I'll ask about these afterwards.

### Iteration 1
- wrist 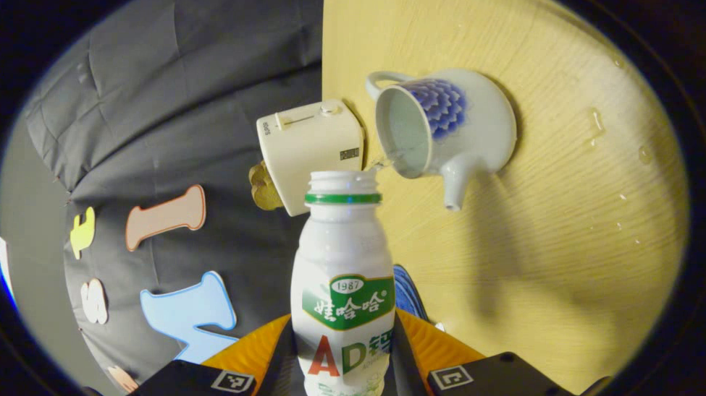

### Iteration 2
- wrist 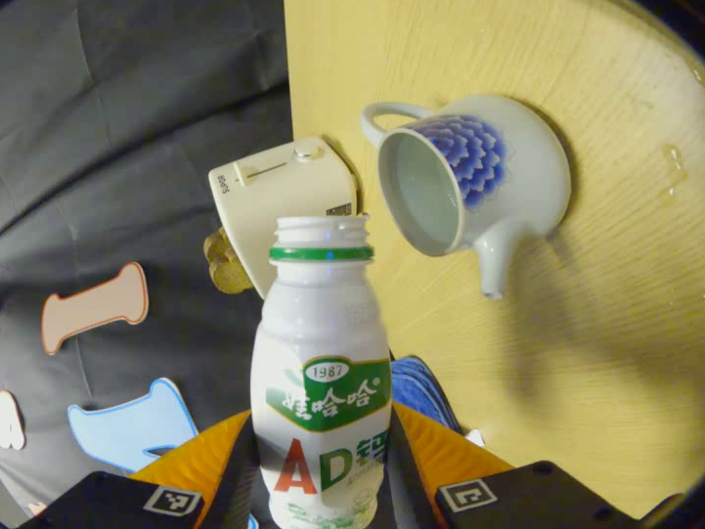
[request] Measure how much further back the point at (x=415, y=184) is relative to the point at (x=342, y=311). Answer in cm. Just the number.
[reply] 7.9
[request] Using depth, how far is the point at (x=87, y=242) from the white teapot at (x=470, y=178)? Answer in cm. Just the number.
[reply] 88.9
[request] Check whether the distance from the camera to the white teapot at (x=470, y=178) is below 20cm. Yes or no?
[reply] Yes
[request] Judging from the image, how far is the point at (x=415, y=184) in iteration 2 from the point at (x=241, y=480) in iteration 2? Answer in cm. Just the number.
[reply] 19.2
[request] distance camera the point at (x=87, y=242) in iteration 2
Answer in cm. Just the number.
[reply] 60.7
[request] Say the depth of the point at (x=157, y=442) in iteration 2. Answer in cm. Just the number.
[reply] 45.2
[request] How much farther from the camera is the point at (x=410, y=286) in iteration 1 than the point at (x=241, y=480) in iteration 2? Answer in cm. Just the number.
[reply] 33.3
